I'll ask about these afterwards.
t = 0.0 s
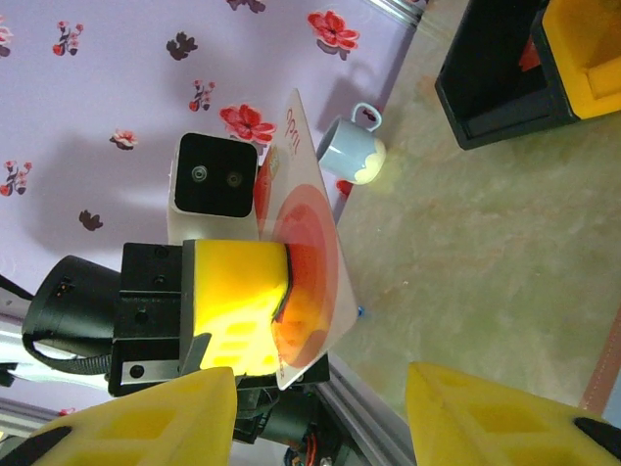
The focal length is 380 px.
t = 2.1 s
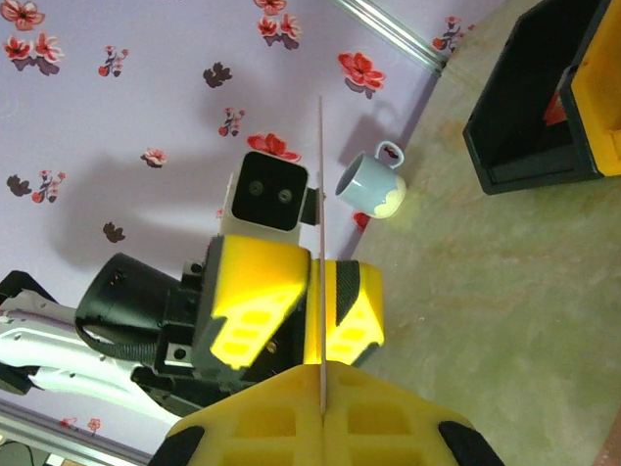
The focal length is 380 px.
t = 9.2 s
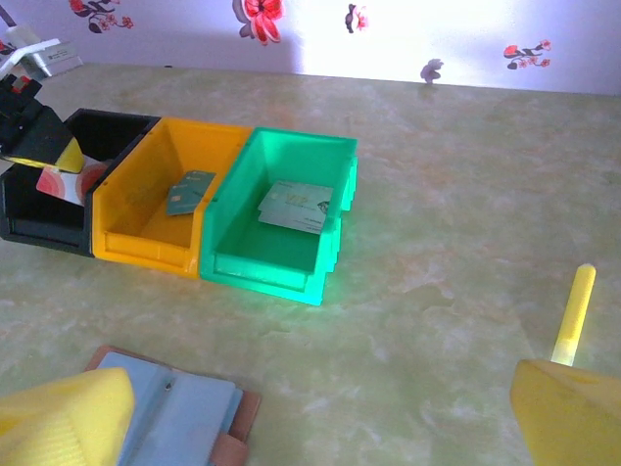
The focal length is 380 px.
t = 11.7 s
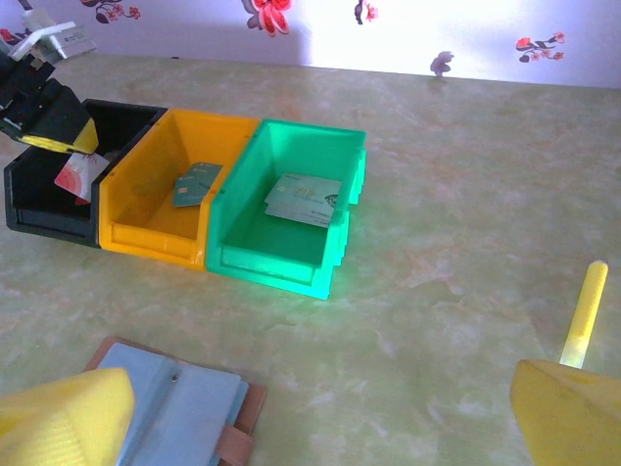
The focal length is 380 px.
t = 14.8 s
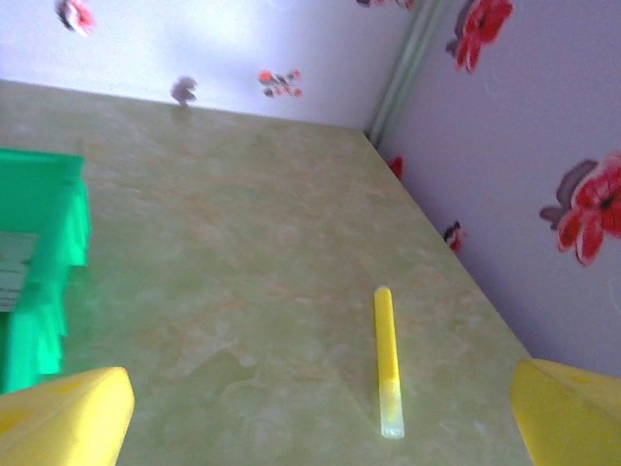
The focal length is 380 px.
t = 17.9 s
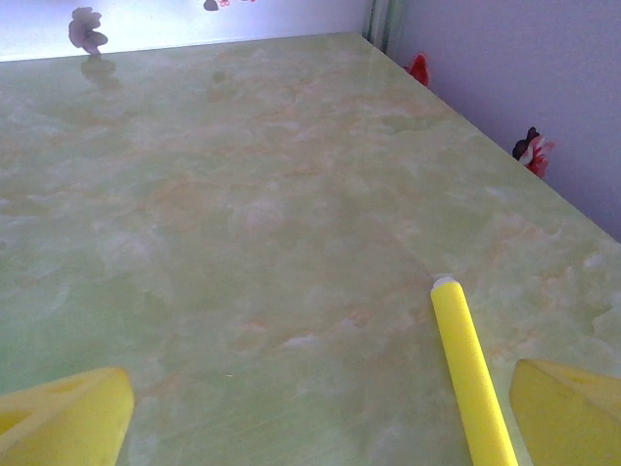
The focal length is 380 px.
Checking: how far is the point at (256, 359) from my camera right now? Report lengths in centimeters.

~16.8 cm

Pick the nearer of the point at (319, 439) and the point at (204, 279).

The point at (319, 439)

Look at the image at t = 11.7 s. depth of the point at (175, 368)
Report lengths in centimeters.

~32.7 cm

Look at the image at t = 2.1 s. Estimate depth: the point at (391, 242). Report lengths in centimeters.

~59.2 cm

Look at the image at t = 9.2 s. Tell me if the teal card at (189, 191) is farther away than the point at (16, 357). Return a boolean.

True

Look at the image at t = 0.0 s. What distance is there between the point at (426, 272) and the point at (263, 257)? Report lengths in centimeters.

~29.4 cm

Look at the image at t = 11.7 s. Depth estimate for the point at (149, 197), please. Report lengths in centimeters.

~43.8 cm

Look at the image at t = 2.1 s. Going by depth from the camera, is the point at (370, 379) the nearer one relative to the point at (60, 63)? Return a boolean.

True

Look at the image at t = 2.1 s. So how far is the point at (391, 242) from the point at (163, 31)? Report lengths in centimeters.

~60.8 cm

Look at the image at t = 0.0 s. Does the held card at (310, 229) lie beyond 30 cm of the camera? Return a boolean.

False

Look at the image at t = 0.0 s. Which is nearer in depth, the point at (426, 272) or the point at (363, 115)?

The point at (426, 272)

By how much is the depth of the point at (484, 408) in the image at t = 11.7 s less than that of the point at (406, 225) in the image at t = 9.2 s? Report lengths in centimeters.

13.7 cm

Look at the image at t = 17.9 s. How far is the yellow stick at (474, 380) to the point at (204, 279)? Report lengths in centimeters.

~13.4 cm

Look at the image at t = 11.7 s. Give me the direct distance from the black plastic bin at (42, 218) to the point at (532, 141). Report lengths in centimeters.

~60.6 cm

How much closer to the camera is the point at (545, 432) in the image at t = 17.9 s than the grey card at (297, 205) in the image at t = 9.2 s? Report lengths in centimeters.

36.5 cm

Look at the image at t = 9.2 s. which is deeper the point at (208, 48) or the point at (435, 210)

The point at (208, 48)

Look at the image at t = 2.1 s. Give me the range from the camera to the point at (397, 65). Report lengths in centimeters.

~87.2 cm

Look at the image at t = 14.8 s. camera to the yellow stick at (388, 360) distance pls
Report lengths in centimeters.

~29.3 cm

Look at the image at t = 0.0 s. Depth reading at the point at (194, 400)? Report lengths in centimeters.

~7.3 cm

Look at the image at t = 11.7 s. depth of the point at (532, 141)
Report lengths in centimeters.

~50.9 cm

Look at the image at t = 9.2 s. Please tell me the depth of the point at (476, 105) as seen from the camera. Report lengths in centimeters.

~58.8 cm

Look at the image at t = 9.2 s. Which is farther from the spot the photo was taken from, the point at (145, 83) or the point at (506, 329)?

The point at (145, 83)

